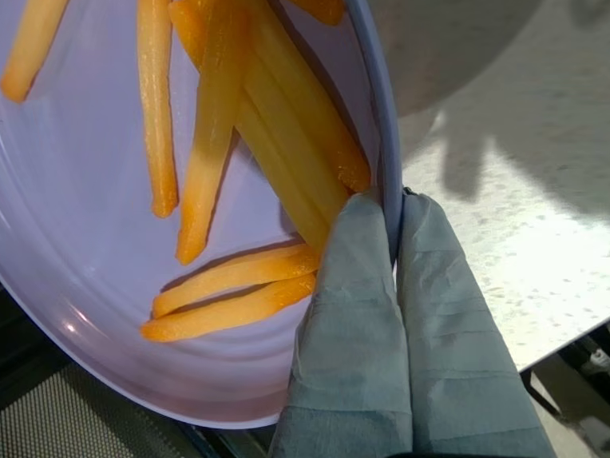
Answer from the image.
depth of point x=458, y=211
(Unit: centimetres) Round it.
23 cm, roughly.
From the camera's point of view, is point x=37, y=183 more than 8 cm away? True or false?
true
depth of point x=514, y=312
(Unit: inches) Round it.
It's 9 in away.
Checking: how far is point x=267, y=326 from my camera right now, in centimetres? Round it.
The depth is 17 cm.
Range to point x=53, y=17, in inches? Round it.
That's 7 in.
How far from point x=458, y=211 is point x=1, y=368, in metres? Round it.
Roughly 0.26 m in a straight line.
